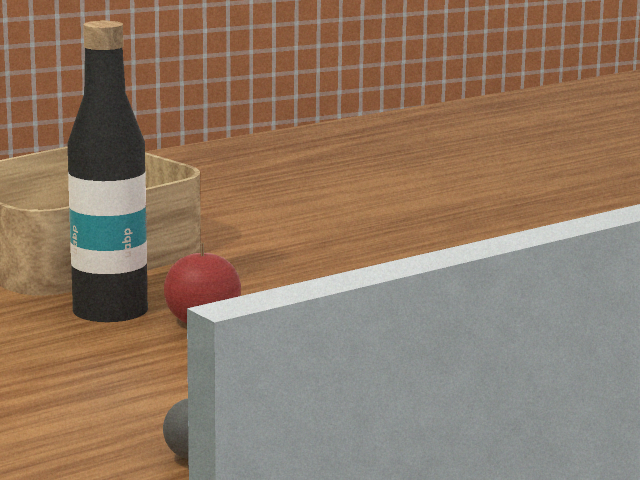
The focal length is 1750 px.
The vector from the bottle near (x=107, y=188) to the surface at (x=92, y=225) has a length of three centimetres.
With the surface at (x=116, y=246) set to zero depth, the surface at (x=40, y=195) sits at twenty-four centimetres.
The distance from the camera to the bottle near (x=107, y=188) comes out to one hundred thirty-four centimetres.
The distance of the surface at (x=253, y=181) from the surface at (x=33, y=254) is about thirty-nine centimetres.
When the surface at (x=253, y=181) and the surface at (x=189, y=257) are compared by distance to the camera, the closer is the surface at (x=189, y=257).
